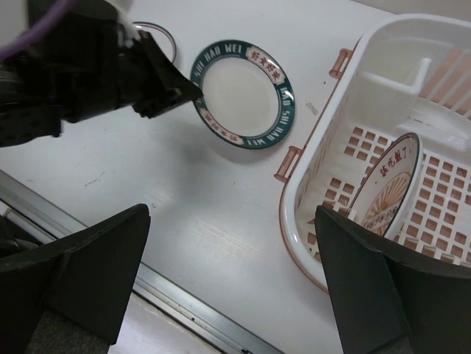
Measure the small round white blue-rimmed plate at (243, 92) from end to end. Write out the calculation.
Actual size ≈ 19.7 cm
Endpoints: (204, 49), (280, 140)
Size in pixels = sqrt((280 - 204)^2 + (140 - 49)^2) = 119 px
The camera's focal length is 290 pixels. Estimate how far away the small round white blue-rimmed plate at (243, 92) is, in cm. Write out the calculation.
Depth = focal length * actual size / size in pixels = 290 * 19.7 / 119 = 48.0 cm
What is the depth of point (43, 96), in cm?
25.7
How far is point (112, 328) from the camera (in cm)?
10.9
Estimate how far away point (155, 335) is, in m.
0.404
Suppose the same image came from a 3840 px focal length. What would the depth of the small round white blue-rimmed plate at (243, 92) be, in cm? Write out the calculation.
Depth = focal length * actual size / size in pixels = 3840 * 19.7 / 119 = 635.7 cm
